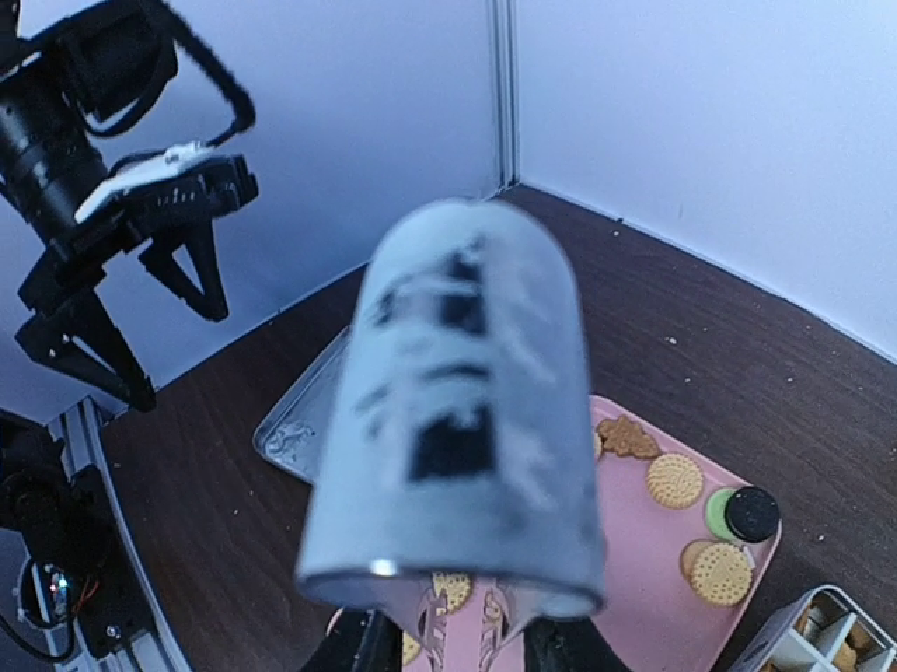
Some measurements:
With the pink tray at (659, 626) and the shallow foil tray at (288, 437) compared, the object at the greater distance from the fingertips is the shallow foil tray.
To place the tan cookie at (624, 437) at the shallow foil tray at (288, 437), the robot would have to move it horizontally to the left in the image.
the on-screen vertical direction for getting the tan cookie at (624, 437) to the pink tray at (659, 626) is down
